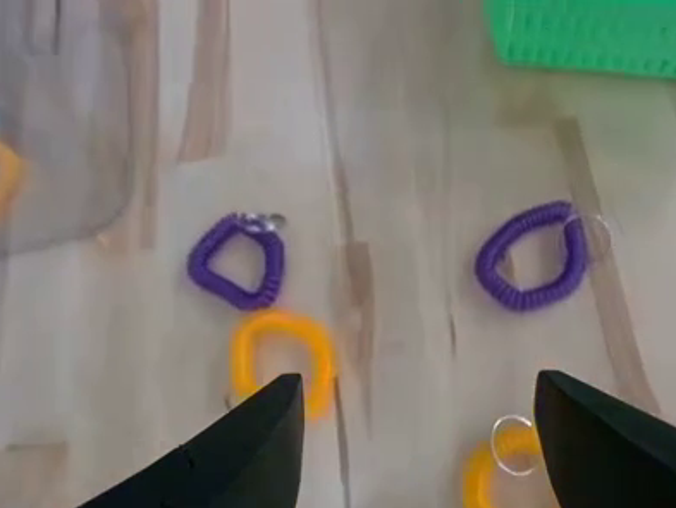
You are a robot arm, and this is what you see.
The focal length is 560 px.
In a left-to-right mirrored copy of this picture, which half holds the purple spring keychain near [549, 214]: left or right?
Answer: left
Say the orange spring keychain near [515, 439] is blown leftward. Does it drift toward the edge or the middle of the image?
Answer: the middle
Which of the gripper's sides, right or left, faces away from the purple spring keychain near [549, 214] from the wrist camera's view?
Answer: left
